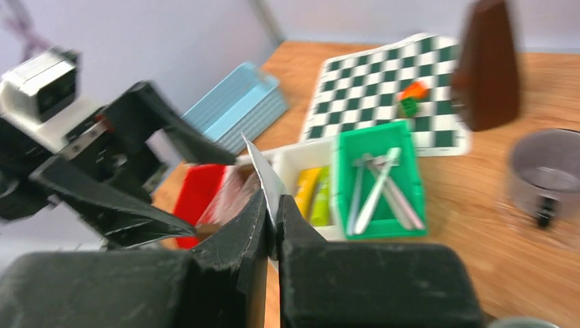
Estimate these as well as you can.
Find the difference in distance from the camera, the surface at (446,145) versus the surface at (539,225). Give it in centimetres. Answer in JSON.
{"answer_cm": 17.8}
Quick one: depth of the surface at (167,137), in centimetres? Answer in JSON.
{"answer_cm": 31.6}
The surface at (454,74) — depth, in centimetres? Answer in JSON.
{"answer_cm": 49.0}
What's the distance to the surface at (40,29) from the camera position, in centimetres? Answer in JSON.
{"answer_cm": 60.2}
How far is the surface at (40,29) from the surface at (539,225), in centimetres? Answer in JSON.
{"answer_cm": 91.1}
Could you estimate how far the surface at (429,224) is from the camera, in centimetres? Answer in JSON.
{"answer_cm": 44.7}
